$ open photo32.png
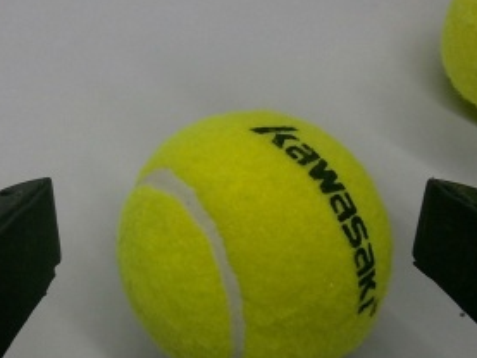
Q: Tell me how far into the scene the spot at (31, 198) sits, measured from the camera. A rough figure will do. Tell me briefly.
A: Depth: 3 inches.
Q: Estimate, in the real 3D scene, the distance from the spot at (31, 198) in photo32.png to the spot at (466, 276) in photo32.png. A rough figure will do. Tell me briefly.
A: Roughly 4 inches in a straight line.
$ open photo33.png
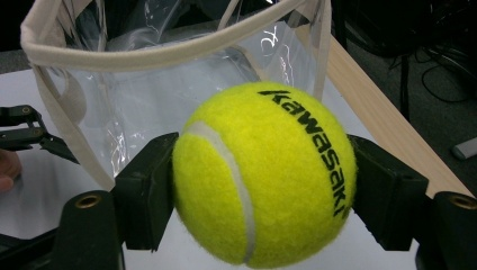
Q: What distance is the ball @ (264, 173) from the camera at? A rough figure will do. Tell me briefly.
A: Approximately 2 inches.
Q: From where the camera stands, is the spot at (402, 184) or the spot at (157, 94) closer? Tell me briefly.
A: The spot at (402, 184) is nearer.
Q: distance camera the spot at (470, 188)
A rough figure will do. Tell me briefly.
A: About 42 inches from the camera.
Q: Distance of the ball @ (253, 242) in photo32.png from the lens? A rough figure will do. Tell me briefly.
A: The depth is 3 inches.
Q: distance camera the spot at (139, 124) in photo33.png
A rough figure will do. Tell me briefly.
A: Maybe 14 inches.
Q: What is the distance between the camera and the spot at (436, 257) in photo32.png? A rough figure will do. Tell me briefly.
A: Its depth is about 4 inches.
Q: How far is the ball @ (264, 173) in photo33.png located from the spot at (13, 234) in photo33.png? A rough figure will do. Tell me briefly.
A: Roughly 13 inches.
